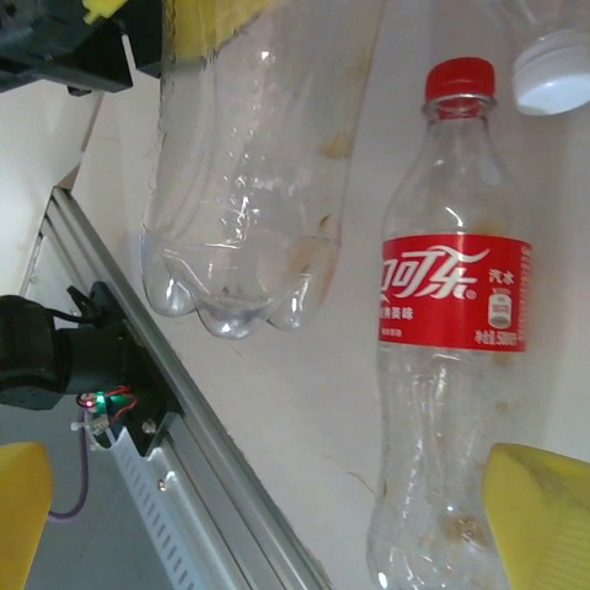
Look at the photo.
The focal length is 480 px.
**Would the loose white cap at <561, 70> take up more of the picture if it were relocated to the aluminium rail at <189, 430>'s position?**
no

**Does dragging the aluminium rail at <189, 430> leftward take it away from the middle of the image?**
yes

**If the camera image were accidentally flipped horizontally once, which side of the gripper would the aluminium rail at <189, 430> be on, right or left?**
right

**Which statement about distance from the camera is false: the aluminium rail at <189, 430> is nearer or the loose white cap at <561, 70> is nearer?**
the aluminium rail is nearer

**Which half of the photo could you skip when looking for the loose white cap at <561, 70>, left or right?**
left

